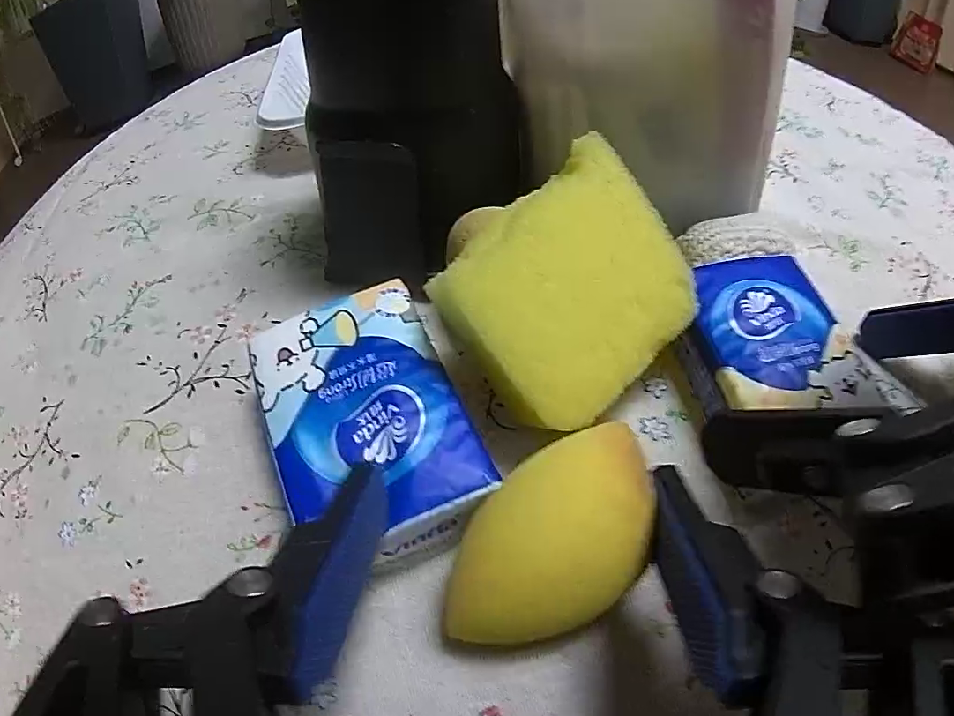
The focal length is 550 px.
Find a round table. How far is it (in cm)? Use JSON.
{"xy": [76, 270], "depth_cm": 21.6}
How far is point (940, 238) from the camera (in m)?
0.226
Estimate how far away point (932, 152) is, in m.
0.290
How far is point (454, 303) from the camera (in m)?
0.131
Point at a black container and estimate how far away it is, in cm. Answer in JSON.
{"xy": [411, 76], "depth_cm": 15.2}
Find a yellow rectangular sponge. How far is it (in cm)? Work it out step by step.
Pixel: (570, 296)
Edges: (507, 205), (631, 385)
Size in the image = √((631 − 507)² + (385 − 205)²) = 219 px
Actual size ≈ 5.9 cm
Depth = focal length × actual size ÷ size in the image = 550 × 5.9 ÷ 219 = 14.8 cm
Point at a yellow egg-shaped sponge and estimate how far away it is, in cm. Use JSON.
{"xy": [549, 536], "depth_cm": 10.4}
